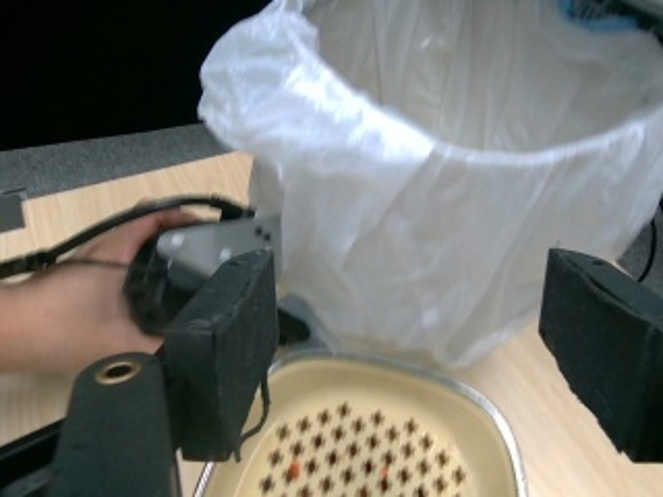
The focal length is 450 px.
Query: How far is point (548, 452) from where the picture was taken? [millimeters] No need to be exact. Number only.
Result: 335
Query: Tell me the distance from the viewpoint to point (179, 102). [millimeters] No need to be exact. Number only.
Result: 1396
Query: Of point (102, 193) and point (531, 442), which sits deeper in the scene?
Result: point (102, 193)
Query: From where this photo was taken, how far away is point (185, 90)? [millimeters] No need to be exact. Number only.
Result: 1369
